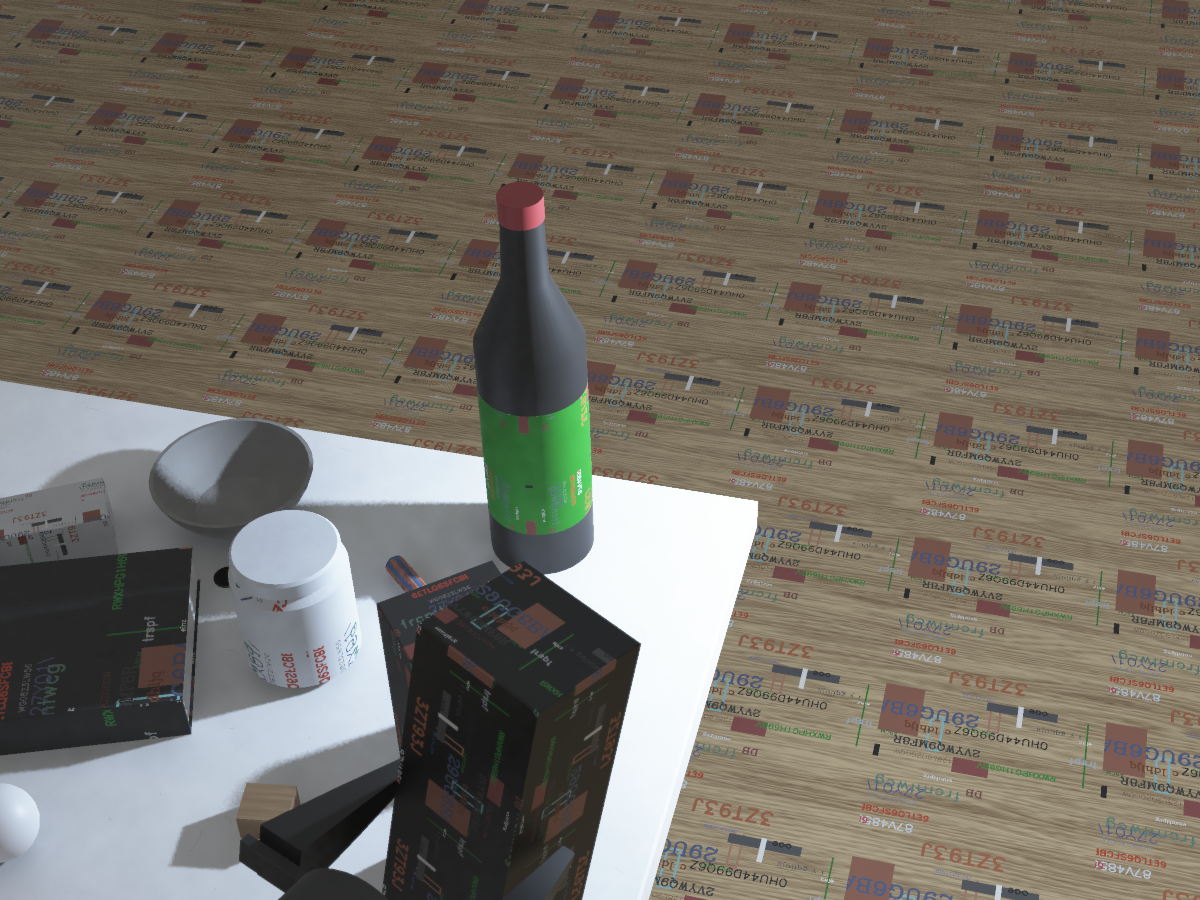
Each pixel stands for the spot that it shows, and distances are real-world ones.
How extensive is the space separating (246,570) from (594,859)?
0.957ft

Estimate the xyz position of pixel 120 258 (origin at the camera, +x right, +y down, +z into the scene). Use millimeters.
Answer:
(-735, -294, 2808)

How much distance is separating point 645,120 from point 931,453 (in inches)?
36.36

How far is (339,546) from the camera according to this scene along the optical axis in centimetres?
120.7

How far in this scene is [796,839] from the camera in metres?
1.966

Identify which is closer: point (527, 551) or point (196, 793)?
point (196, 793)

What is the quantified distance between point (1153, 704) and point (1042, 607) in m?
0.183

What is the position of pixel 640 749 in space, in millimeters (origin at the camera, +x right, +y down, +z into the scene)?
(27, 196, 1200)

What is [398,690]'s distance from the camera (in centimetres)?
102.8

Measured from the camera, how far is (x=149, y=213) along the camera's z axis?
9.508ft

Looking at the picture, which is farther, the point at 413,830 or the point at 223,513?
the point at 223,513

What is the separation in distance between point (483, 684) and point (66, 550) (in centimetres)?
69.3

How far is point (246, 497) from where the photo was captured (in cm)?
138.6

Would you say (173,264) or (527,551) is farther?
(173,264)

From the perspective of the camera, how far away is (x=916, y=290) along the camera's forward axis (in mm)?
2691

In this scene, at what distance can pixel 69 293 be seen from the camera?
2.744m

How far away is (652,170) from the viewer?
2.951 meters

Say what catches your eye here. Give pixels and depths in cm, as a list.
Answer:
- bowl (230,475): 140.3 cm
- bottle (533,400): 121.4 cm
